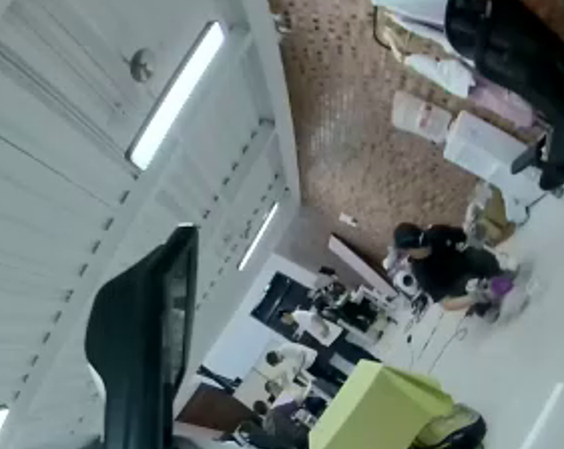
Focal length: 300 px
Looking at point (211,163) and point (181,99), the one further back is point (211,163).
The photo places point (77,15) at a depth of 1.42 metres.
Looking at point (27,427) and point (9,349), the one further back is point (27,427).
